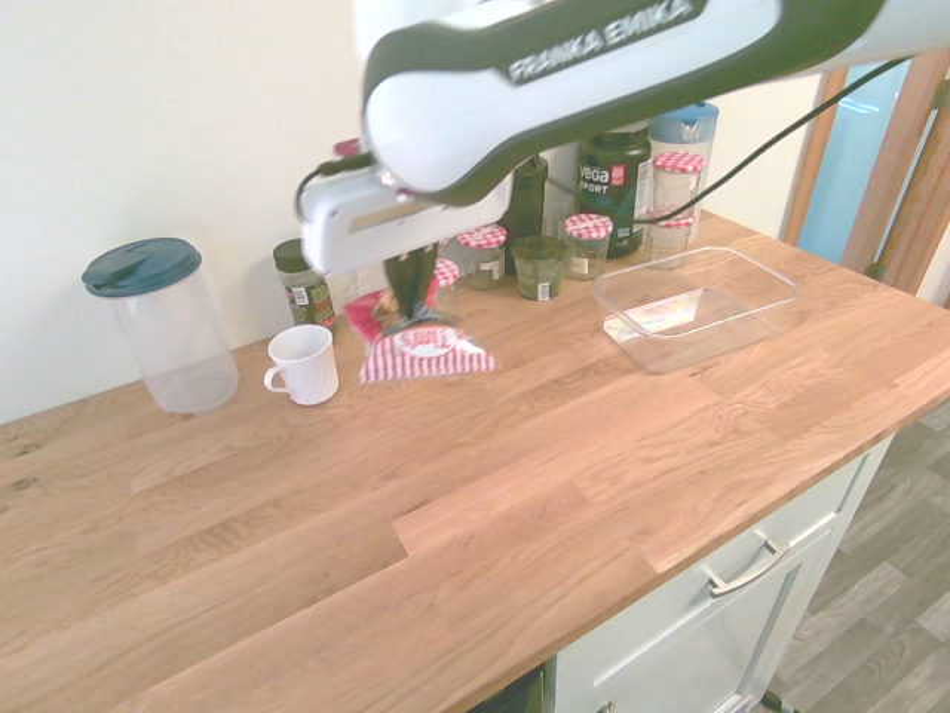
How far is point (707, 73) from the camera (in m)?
0.25
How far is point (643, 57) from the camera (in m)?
0.26
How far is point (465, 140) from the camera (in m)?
0.31
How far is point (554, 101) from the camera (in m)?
0.28
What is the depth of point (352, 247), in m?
0.50
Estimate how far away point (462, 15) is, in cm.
38.3
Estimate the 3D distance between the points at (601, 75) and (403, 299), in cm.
35.1
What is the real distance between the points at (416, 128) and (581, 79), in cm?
9.1
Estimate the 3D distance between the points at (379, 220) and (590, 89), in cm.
26.0
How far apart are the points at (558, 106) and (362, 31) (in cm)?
19.5
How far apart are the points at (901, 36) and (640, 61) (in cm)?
10.6
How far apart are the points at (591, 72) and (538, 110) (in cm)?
3.2
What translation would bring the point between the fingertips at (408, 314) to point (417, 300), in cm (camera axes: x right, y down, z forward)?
1.2, -1.2, -2.3
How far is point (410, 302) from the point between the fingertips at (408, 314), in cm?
3.1
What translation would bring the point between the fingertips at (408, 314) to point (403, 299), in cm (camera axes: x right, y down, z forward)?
-0.2, -1.2, -3.8
